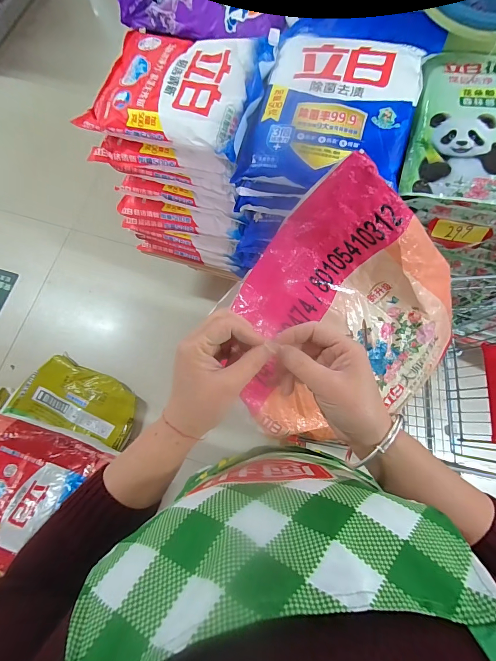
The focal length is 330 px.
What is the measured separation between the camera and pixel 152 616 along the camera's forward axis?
0.560 feet

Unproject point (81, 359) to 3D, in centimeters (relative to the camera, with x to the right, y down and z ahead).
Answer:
(-68.8, 11.9, 135.0)

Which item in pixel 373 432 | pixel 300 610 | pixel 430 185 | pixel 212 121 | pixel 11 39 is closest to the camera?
pixel 300 610

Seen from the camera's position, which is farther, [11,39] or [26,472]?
[11,39]

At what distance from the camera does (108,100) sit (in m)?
0.766

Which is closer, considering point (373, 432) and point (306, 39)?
point (373, 432)

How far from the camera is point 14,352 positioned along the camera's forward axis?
4.438 ft

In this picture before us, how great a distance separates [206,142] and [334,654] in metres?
0.810

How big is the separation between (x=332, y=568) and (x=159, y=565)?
0.100 metres

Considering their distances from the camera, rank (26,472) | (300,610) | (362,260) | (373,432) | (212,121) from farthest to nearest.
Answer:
(26,472) → (212,121) → (362,260) → (373,432) → (300,610)

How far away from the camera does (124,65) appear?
2.650 feet

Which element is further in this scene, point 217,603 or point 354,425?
point 354,425

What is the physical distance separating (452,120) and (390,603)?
2.678 ft

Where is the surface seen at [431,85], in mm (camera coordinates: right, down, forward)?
(393, -526, 699)

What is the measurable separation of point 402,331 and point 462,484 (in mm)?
313

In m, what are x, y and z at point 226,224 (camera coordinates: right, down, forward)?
(-0.063, -0.315, 0.971)

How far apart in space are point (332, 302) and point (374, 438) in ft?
0.941

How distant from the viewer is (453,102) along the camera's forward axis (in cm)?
66.8

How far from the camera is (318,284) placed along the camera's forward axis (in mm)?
512

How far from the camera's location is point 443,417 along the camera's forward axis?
2.943ft

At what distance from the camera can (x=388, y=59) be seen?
674 mm

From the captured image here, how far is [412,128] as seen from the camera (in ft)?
2.280

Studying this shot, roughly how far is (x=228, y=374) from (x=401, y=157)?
2.122ft
